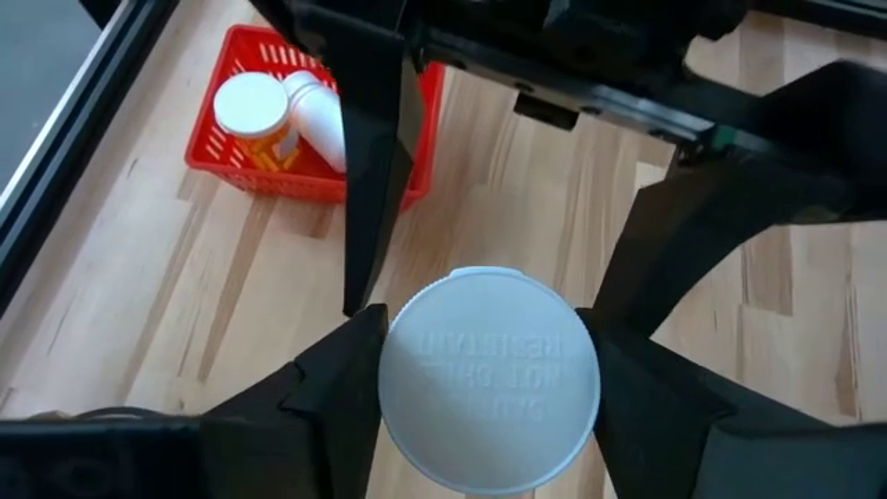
If the image is revealed gradually from the bottom up, which of the bottle seen at x=315, y=108 or the white cap seen at x=491, y=374 appears last?
1) the white cap
2) the bottle
2
To stretch a string straight from the camera to one object, which needs the longer string, the white cap seen at x=491, y=374 or the bottle seen at x=315, y=108?
1) the bottle
2) the white cap
1
If they were exactly equal in size, which would fill more of the frame: the bottle seen at x=315, y=108 or the white cap seen at x=491, y=374?
1) the bottle
2) the white cap
2
Placing a thin print of this photo face up on a lightbox and looking down, which side would the basket seen at x=257, y=50 appear on: left or right?
1) left
2) right
1
